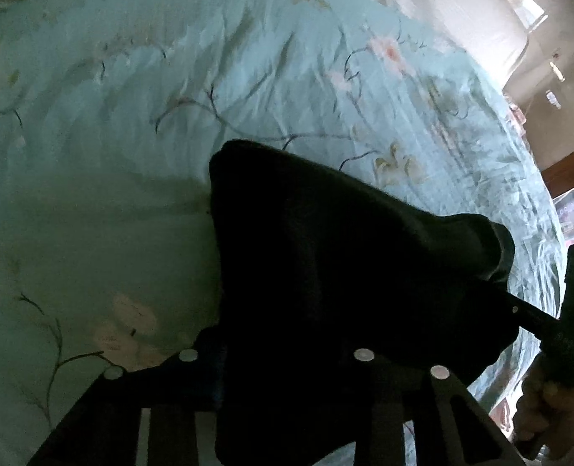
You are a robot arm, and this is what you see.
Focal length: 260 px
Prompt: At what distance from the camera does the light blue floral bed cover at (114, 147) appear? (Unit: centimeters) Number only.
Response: 13.9

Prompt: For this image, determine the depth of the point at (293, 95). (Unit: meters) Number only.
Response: 0.189

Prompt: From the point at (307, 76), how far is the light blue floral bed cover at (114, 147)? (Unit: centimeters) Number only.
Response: 16.8

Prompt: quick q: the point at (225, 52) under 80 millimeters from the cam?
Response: nope

